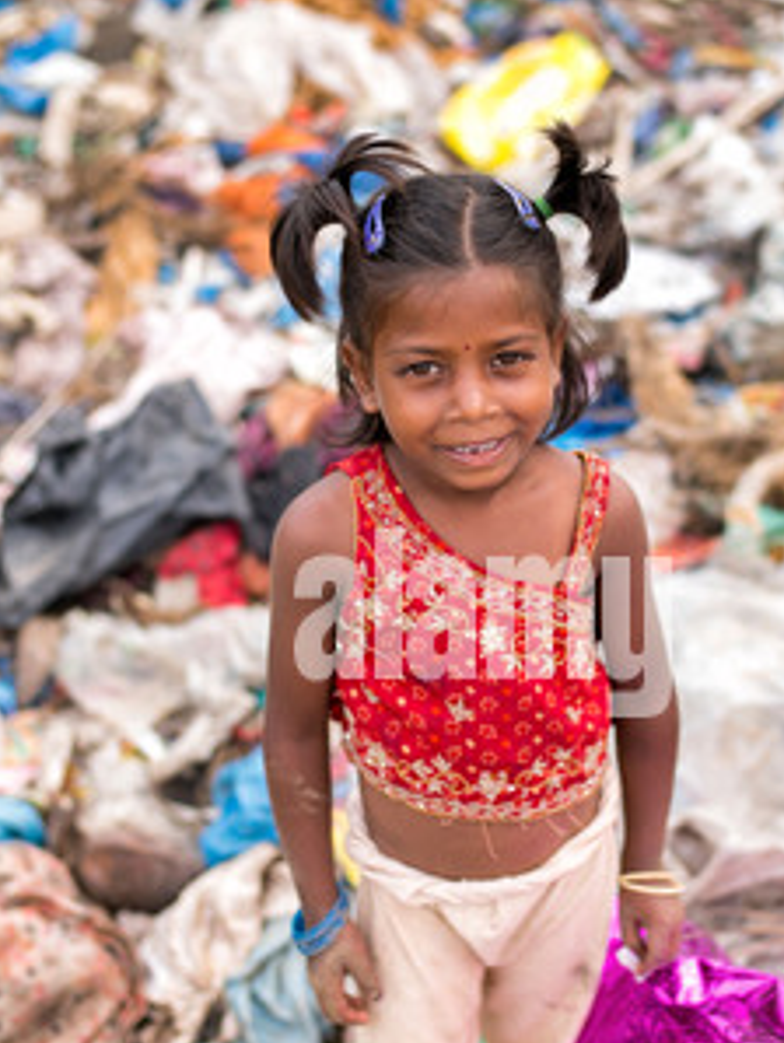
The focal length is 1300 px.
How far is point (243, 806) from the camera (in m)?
2.742
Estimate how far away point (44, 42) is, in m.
5.715
